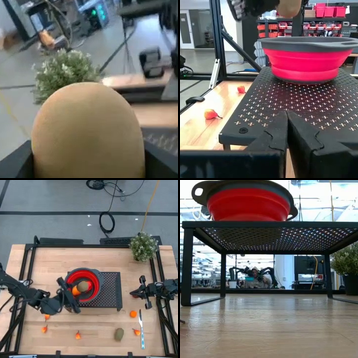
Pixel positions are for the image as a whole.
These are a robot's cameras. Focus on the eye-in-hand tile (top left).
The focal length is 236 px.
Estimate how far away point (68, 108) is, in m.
0.09
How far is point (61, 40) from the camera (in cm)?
487.9
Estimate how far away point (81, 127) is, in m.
0.09
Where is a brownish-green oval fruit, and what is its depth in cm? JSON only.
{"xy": [88, 160], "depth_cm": 8.4}
